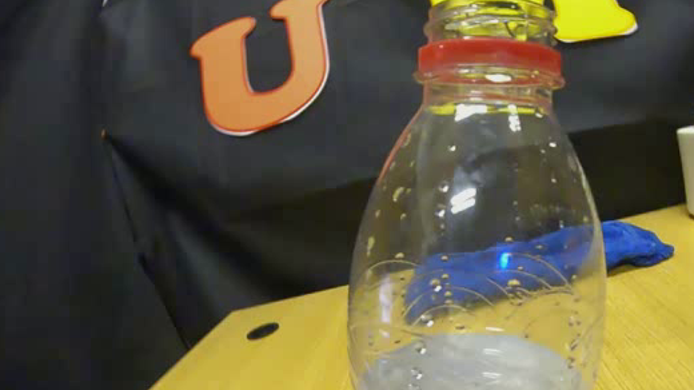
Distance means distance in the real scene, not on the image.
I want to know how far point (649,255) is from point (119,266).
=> approximately 87.8cm
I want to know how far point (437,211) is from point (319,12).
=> approximately 66.3cm
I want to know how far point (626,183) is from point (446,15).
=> approximately 59.2cm
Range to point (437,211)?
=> approximately 8.3cm
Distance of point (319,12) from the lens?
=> approximately 64.6cm
